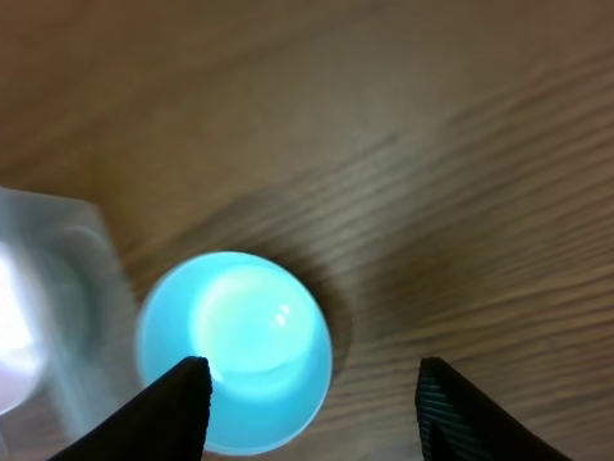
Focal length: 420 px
Prompt: If you measured straight from the surface at <59, 100> to the surface at <445, 33> with a ruler, what would you get (cm)? Just the number.
Response: 30.0

Prompt: Kindly provide the distance between the surface at <170, 46> and the surface at <114, 99>. Measure in cm. Just the number.
Response: 6.1

Prompt: Quick one: depth of the surface at <317, 301> (cm)? Just the number.
Response: 29.3

Prompt: What's the camera's distance to the surface at <445, 33> (cm)? Just the number.
Response: 27.5

